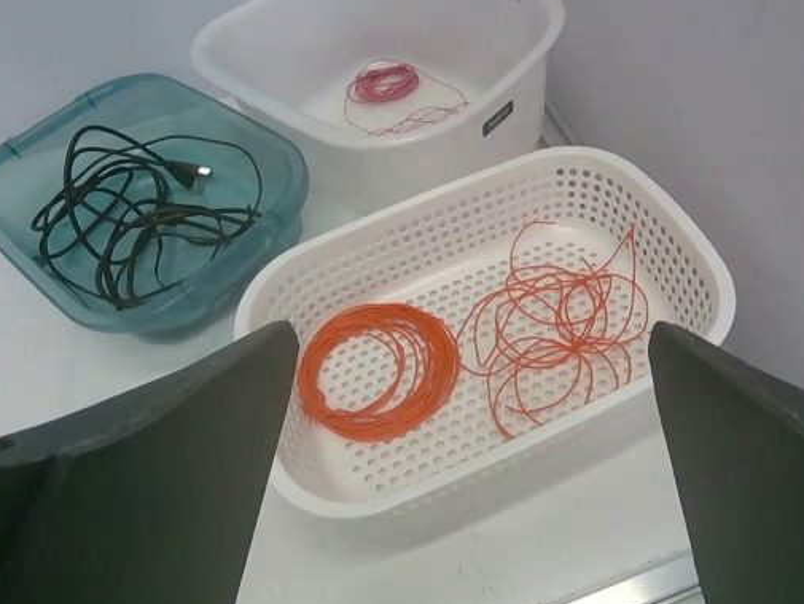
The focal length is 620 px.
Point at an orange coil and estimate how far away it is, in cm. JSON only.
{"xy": [414, 335], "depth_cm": 54.9}
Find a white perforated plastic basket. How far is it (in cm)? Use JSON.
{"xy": [432, 251], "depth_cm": 57.6}
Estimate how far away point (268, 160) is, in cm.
65.7
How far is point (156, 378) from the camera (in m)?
0.563
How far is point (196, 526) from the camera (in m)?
0.097
